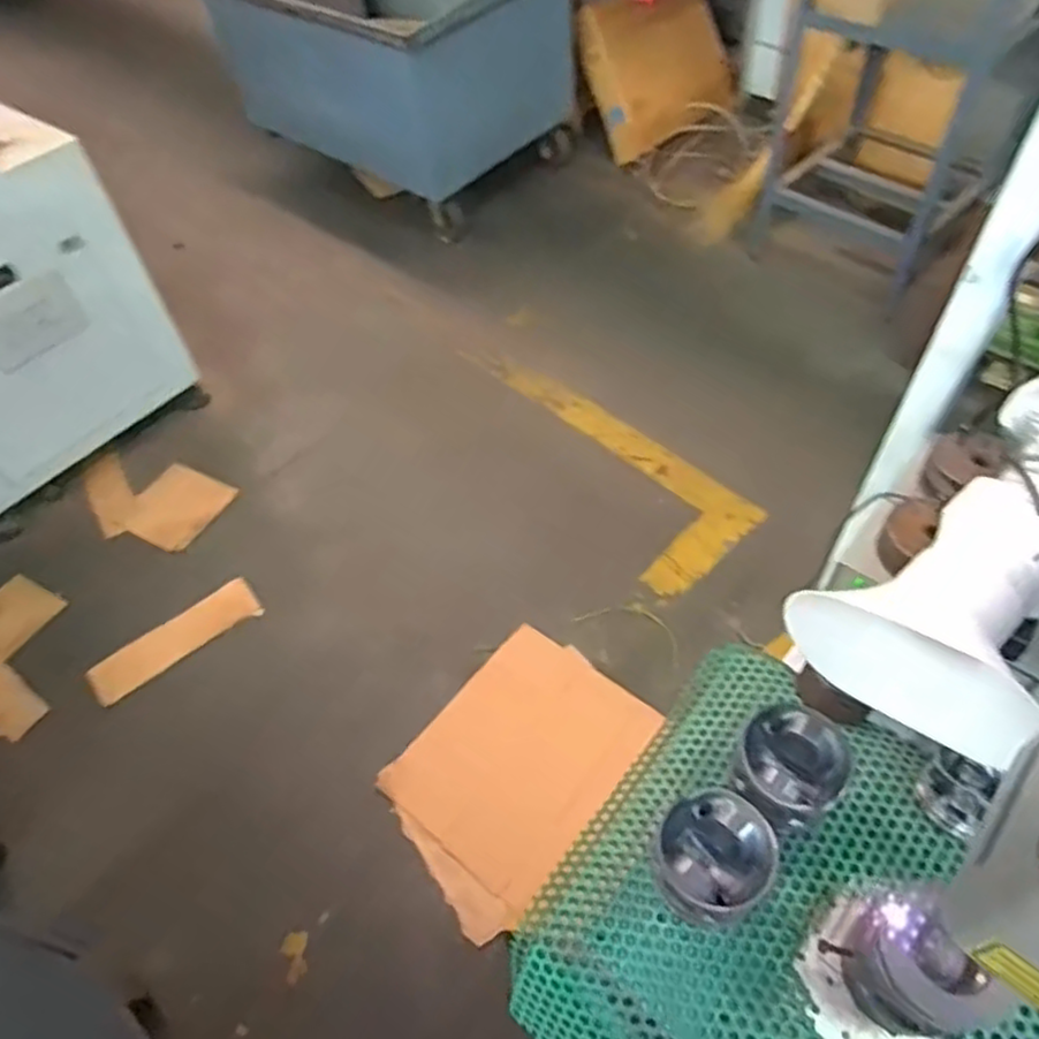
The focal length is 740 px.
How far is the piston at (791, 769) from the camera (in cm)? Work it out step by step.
Edges: (747, 722), (831, 806)
Actual size ~ 10.2 cm
Size in pixels = sqrt((831 - 747)**2 + (806 - 722)**2) = 119 px
Distance = focal length * actual size / size in pixels = 740 * 10.2 / 119 = 63.4 cm
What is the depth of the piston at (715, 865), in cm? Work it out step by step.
Edges: (715, 788), (715, 926)
Actual size ~ 11.1 cm
Size in pixels = 926 - 788 = 138 px
Distance = focal length * actual size / size in pixels = 740 * 11.1 / 138 = 59.5 cm
